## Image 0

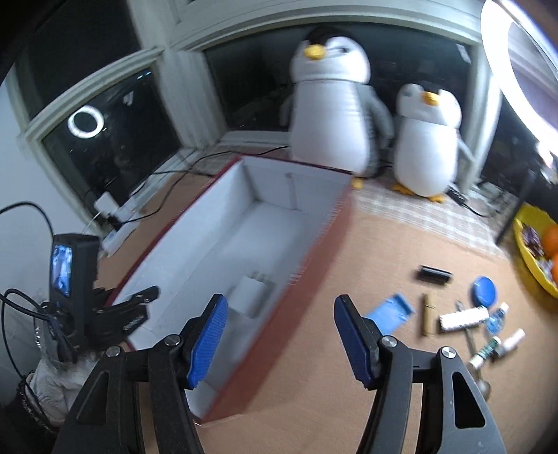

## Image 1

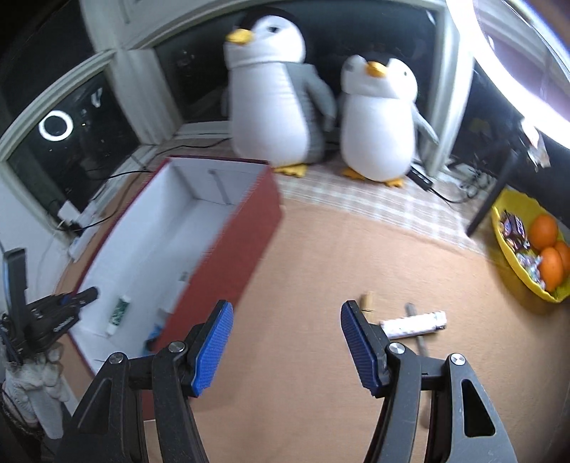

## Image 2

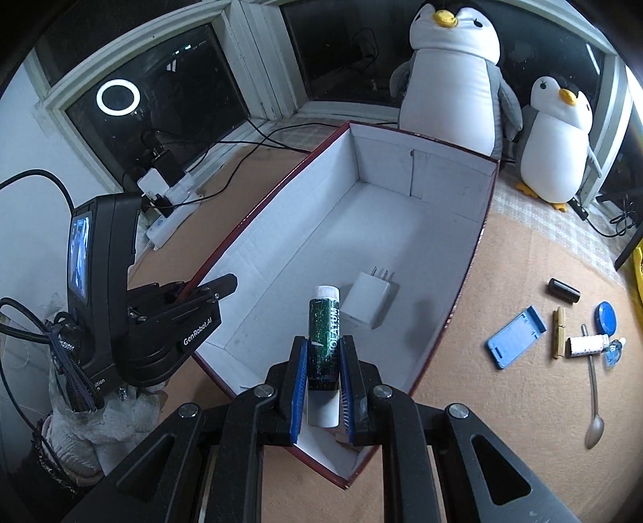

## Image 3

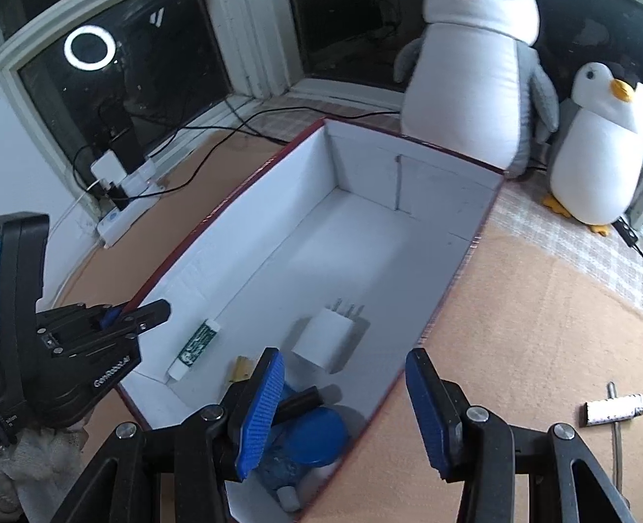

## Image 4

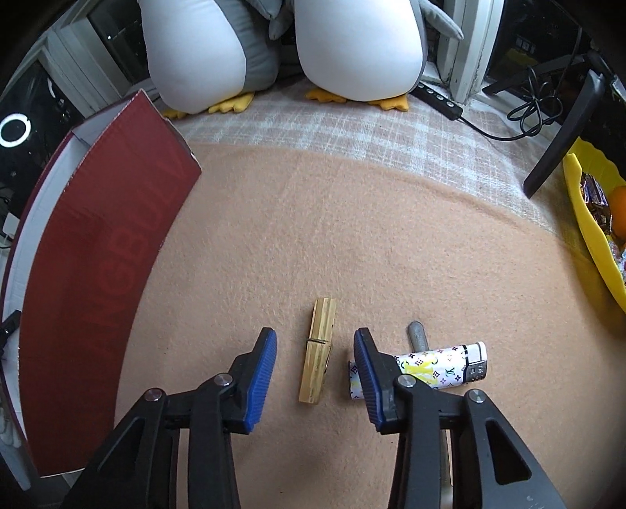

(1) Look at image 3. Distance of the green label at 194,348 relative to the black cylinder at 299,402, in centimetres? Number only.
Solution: 12
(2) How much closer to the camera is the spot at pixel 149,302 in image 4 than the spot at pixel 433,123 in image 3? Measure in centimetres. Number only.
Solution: 16
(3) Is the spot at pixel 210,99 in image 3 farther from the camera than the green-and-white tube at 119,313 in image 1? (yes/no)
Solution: Yes.
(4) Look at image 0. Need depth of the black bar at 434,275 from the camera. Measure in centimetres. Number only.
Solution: 24
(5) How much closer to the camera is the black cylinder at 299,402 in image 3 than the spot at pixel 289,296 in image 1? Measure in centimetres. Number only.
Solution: 5
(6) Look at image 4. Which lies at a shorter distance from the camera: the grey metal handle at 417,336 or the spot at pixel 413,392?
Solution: spot at pixel 413,392
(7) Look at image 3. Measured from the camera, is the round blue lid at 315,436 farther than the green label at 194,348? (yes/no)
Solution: No.
